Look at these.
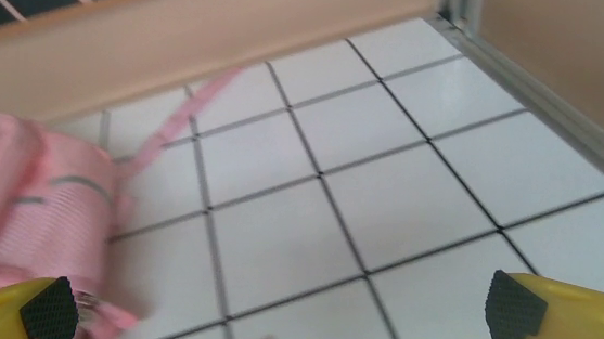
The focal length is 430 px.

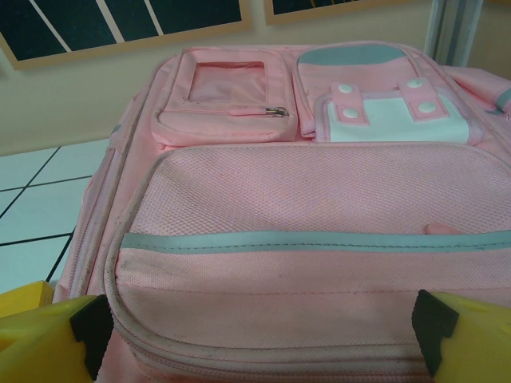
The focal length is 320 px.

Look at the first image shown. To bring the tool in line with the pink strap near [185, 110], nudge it left.
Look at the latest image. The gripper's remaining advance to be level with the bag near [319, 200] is 90 mm.
